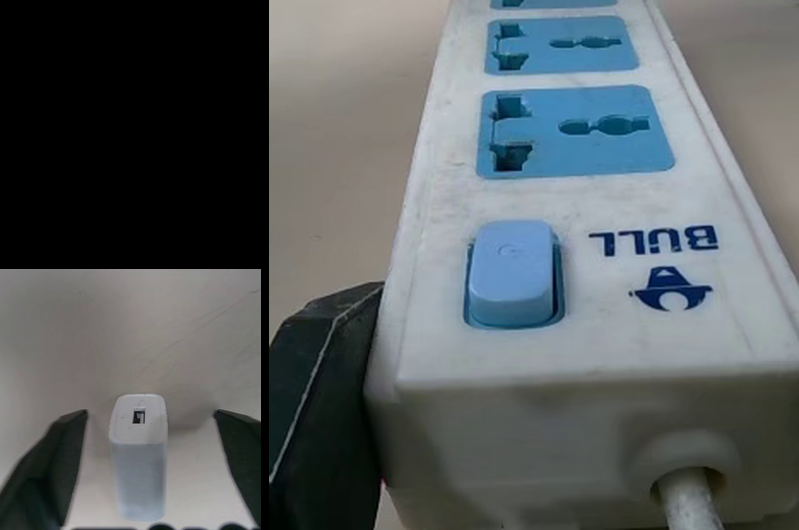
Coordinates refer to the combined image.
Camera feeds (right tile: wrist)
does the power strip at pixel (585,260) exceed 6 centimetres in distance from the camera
yes

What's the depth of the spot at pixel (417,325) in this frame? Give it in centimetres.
8.0 centimetres or so.

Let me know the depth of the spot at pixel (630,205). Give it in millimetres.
Maybe 96 millimetres.

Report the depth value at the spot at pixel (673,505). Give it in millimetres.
76 millimetres from the camera.

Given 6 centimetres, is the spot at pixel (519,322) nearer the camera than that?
no

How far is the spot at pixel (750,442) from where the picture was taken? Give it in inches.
I'd say 3.1 inches.

